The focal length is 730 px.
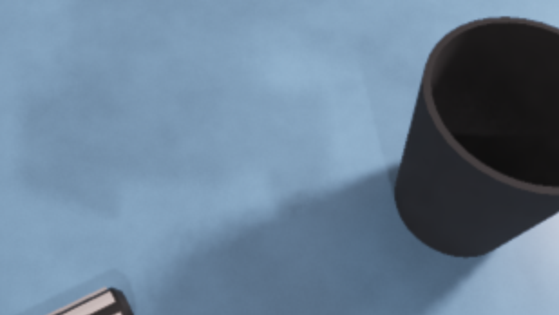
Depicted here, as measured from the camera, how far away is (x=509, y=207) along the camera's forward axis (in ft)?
0.917

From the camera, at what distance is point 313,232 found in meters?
0.339

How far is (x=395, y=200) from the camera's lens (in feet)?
1.153

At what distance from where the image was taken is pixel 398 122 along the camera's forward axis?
0.377 meters

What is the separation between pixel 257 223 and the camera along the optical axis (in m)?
0.337

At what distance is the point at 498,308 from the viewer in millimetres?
333

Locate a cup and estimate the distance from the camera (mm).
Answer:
[516, 127], 342 mm

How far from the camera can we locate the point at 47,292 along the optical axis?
12.06 inches
